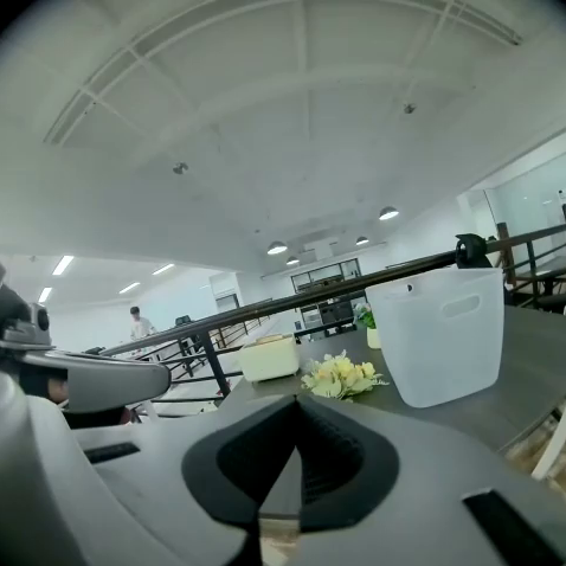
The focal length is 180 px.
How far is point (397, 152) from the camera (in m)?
2.80
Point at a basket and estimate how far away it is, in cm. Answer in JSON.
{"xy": [443, 336], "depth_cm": 24.0}
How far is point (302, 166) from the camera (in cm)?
302.3
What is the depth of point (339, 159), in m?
2.98
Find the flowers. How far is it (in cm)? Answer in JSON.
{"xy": [340, 374], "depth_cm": 38.3}
